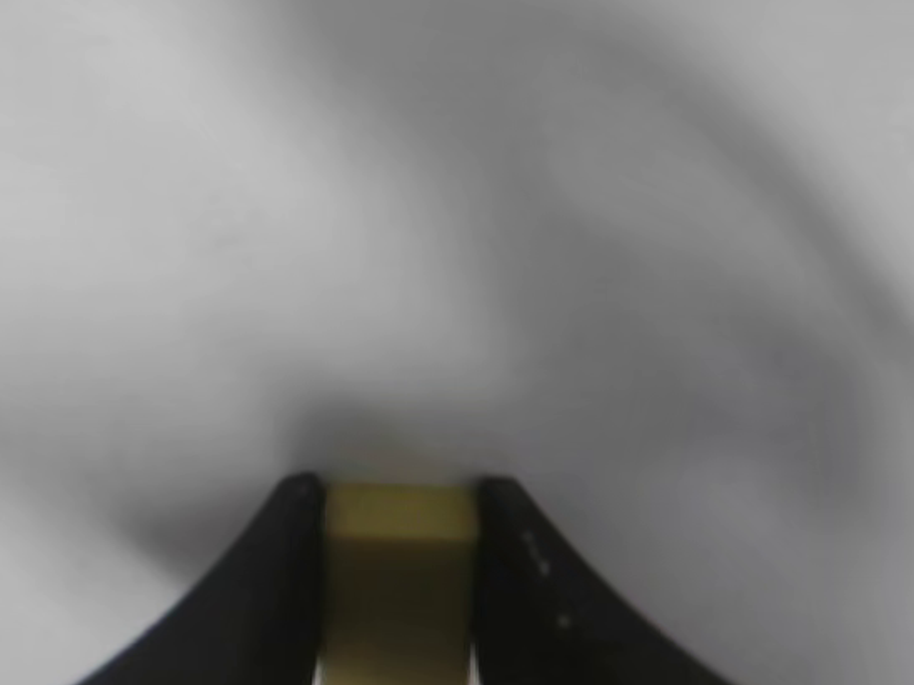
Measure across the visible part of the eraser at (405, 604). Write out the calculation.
Real size ≈ 1.9 cm
Edge pixels: (325, 601), (471, 607)
Size in pixels = √((471 - 325)² + (607 - 601)²) = 146 px
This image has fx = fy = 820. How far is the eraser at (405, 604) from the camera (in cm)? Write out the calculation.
Depth = focal length × real size / size in pixels = 820 × 1.9 / 146 = 10.7 cm
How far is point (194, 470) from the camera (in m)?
0.116
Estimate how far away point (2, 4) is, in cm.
9.5
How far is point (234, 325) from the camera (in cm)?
10.8
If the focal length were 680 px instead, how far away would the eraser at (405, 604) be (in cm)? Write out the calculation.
Depth = focal length × real size / size in pixels = 680 × 1.9 / 146 = 8.8 cm
